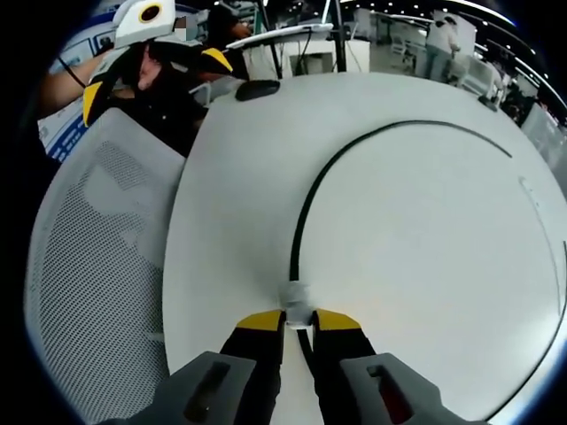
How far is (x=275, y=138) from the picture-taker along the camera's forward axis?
0.766 feet

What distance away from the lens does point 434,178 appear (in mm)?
166

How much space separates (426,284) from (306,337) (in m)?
0.10

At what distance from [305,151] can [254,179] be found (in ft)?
0.22

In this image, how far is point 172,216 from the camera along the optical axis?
0.630 feet

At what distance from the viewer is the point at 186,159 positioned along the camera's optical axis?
0.843ft

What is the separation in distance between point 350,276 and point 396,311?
4.6 cm

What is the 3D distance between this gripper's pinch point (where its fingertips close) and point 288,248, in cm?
4.7

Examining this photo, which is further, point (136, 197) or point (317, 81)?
point (317, 81)

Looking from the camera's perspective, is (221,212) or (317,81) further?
(317,81)

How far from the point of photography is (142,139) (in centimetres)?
18.8

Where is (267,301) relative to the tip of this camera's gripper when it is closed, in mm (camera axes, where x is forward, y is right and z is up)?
(6, -23, 0)

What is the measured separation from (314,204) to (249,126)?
18.6 cm

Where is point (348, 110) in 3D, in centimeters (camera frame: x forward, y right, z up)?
(25.5, 9.1, 17.7)

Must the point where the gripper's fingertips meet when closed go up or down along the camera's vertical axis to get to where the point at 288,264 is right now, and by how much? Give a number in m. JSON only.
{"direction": "up", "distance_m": 0.027}

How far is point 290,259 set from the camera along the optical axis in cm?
14.6

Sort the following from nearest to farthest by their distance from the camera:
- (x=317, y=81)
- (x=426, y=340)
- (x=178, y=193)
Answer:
(x=426, y=340) < (x=178, y=193) < (x=317, y=81)

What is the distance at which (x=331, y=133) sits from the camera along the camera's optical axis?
0.22m

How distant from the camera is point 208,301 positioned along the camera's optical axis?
0.14 m

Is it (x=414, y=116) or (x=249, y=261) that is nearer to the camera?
(x=249, y=261)

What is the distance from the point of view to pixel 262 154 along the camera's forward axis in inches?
8.63

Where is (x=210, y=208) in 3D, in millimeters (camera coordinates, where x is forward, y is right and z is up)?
(187, -87, 12)

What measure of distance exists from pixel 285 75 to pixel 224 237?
1.74 m

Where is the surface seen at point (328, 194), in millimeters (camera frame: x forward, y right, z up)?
(174, 34, 24)

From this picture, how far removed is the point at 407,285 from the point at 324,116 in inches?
9.79

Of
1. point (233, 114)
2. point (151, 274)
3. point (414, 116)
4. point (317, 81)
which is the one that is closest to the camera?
point (151, 274)

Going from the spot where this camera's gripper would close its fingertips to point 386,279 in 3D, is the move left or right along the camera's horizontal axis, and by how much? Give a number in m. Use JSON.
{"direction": "right", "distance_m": 0.069}
